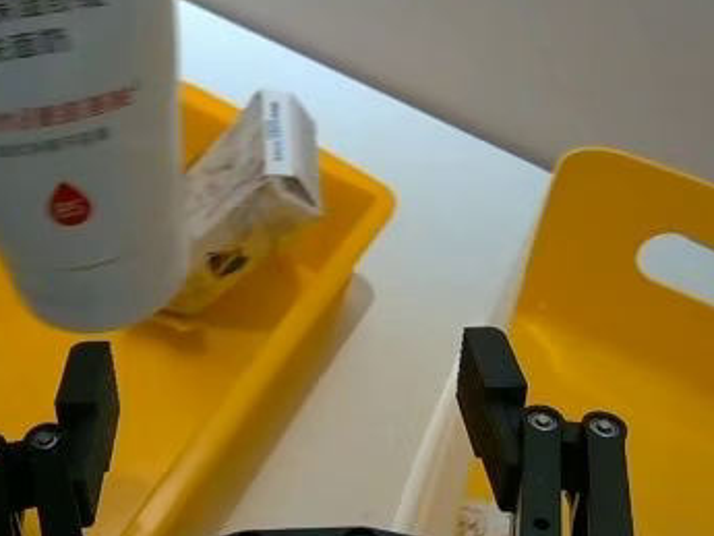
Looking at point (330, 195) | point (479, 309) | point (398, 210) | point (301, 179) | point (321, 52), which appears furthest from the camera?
point (321, 52)

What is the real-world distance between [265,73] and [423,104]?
11.8cm

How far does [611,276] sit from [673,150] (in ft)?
0.520

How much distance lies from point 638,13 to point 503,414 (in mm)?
412

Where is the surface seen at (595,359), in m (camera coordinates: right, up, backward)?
(0.128, -0.049, -0.463)

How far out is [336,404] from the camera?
402mm

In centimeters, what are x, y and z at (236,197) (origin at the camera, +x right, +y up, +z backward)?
(-5.2, 3.1, -35.0)

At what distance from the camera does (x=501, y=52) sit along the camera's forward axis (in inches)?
21.92

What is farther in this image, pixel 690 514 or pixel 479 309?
pixel 479 309

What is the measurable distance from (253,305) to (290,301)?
0.067ft

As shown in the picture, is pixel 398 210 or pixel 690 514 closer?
pixel 690 514

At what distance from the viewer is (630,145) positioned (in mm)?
562

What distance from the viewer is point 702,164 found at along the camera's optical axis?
1.799ft

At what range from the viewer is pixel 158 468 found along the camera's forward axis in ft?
1.144

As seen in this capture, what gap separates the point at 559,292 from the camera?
45.1 cm

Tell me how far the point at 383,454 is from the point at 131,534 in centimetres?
15.9

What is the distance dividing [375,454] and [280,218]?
0.405 feet

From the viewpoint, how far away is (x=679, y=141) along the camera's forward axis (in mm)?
546

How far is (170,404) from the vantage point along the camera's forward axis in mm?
371

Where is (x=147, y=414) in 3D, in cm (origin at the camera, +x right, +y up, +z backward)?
(-9.5, -6.7, -36.3)

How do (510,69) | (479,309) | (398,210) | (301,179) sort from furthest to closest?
(510,69)
(398,210)
(479,309)
(301,179)

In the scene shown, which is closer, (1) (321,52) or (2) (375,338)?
(2) (375,338)

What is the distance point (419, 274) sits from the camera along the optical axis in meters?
0.480
